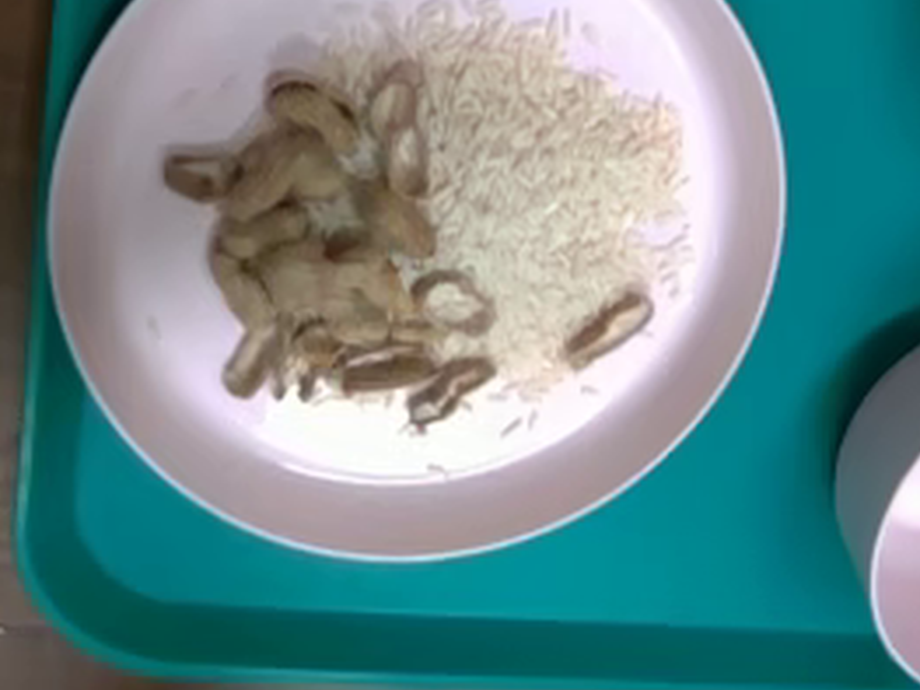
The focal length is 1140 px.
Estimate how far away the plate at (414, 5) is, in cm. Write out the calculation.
Physical size ≈ 18.6 cm
Edge pixels: (50, 210), (781, 210)
Size in the image = 781 − 50 = 731 px
Distance from the camera = focal length × physical size / size in the image = 1140 × 18.6 / 731 = 29.0 cm
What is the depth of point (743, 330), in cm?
31.2
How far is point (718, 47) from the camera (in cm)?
28.5
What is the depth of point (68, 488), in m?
0.314
